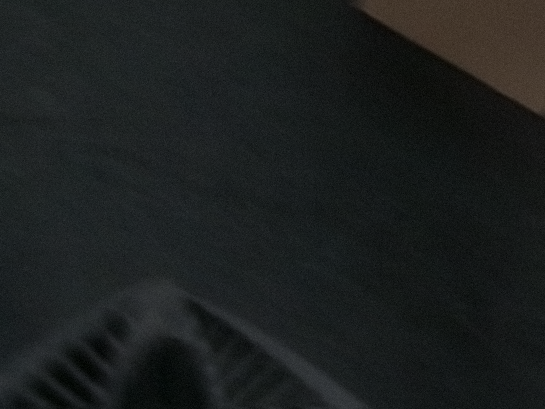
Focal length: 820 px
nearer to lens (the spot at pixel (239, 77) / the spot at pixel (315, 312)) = The spot at pixel (315, 312)
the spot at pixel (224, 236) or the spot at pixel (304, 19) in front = The spot at pixel (224, 236)
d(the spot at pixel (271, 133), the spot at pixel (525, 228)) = 8.9 cm
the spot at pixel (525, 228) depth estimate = 27.1 cm
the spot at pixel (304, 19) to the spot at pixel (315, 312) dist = 11.3 cm
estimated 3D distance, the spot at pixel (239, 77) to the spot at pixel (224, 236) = 6.2 cm
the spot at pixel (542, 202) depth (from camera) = 27.8 cm
